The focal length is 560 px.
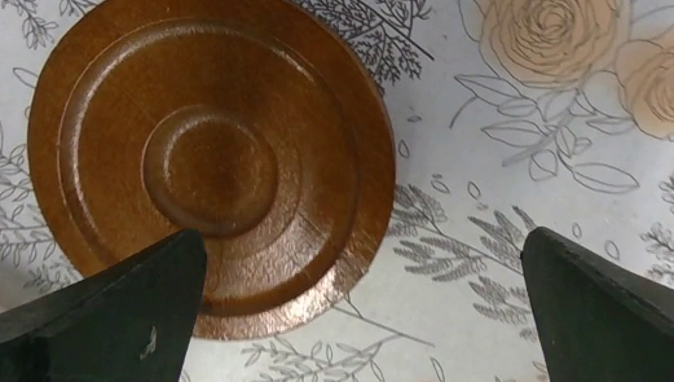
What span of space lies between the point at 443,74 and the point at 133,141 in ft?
0.307

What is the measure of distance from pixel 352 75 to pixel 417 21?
0.024 meters

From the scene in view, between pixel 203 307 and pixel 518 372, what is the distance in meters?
0.106

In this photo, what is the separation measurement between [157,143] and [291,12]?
0.184ft

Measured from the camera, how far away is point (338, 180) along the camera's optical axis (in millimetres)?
167

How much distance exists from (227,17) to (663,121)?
128 millimetres

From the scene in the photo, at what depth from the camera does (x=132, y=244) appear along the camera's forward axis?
179 mm

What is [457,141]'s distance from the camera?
0.543 feet

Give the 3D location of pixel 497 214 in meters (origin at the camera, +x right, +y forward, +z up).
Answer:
(0.050, 0.171, -0.007)

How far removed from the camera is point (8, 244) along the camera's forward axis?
19.2 centimetres

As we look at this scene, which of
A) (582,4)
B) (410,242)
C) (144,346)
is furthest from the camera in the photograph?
(410,242)

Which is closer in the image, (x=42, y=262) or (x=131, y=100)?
(x=131, y=100)

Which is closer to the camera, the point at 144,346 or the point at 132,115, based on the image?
the point at 144,346

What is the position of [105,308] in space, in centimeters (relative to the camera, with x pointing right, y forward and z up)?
(-3.9, 9.7, -2.0)

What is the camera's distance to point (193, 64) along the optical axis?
0.160 metres

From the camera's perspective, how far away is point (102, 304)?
9.6cm

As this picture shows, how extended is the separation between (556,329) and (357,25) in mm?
96

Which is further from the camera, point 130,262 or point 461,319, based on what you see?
point 461,319

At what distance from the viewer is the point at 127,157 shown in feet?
0.560

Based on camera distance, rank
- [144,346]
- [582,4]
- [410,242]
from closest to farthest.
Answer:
[144,346] < [582,4] < [410,242]

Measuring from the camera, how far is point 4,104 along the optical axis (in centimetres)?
17.8

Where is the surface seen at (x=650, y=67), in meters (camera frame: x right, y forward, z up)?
(0.089, 0.153, 0.035)

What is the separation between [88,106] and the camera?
0.545 feet
